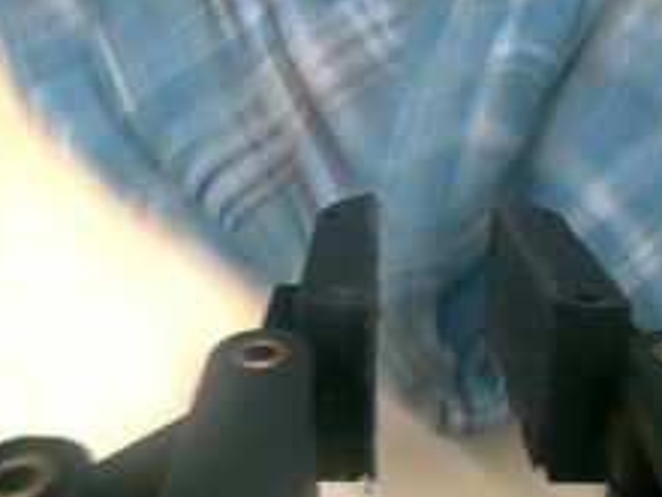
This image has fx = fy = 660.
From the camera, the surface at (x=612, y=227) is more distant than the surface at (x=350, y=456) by 8.1 cm.
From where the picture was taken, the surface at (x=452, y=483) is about 15.5 cm away.
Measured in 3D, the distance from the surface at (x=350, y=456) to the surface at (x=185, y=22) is 16.6 cm.
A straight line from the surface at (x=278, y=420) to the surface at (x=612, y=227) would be 12.8 cm long.
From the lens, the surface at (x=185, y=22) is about 20.7 cm away.
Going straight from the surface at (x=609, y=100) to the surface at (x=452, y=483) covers 10.9 cm.
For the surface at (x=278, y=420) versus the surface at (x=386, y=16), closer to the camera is the surface at (x=278, y=420).
